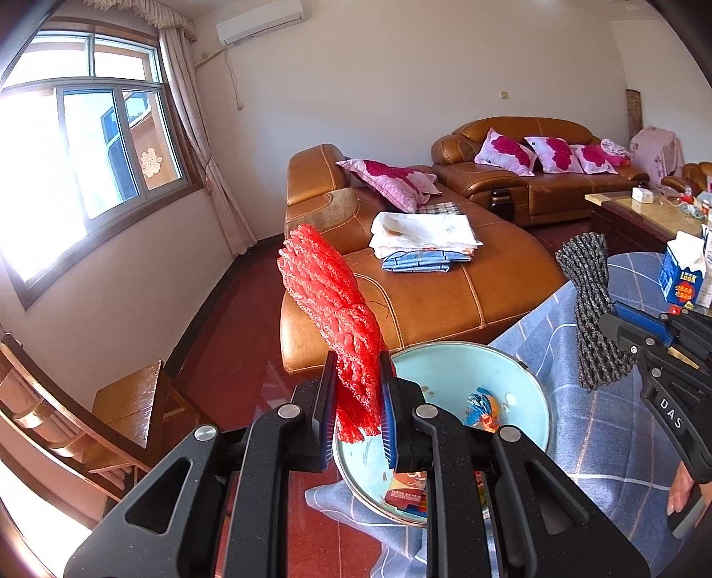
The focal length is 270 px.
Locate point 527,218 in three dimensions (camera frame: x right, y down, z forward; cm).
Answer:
(119.5, -51.6, 161.2)

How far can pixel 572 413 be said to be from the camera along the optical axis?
175 millimetres

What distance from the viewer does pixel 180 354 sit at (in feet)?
4.533

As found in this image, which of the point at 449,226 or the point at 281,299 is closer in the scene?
the point at 449,226

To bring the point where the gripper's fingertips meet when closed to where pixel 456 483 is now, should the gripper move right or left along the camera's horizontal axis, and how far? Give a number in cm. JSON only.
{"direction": "right", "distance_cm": 2.3}

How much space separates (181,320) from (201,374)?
41.4 centimetres

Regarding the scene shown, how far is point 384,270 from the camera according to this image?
903mm

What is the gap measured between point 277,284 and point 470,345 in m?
1.821

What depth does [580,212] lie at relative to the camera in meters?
1.562

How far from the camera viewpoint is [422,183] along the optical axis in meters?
1.617

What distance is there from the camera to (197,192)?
185.5 centimetres

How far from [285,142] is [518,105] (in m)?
2.351

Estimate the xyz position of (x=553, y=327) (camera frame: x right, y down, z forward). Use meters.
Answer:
(0.258, 0.046, 0.290)

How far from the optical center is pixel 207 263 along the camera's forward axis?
6.225 ft

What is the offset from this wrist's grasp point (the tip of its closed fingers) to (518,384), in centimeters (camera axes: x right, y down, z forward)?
(18.1, 6.8, 12.6)

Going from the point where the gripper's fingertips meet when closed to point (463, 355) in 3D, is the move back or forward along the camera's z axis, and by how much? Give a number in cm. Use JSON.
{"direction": "forward", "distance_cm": 17.7}

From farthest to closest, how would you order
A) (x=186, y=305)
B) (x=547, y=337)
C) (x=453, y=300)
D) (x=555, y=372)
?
1. (x=186, y=305)
2. (x=453, y=300)
3. (x=547, y=337)
4. (x=555, y=372)

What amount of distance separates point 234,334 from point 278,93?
204.7 centimetres

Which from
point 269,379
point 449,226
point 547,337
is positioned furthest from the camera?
point 269,379

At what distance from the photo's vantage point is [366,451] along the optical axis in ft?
0.981

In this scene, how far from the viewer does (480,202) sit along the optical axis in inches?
61.78

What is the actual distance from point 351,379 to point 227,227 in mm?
2452

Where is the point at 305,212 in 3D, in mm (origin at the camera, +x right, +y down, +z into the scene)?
(-217, -337, 1120)

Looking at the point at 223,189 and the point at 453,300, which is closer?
the point at 453,300

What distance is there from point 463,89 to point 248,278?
2638mm

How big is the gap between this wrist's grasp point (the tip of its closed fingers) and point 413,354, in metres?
0.205

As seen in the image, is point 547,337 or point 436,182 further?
point 436,182
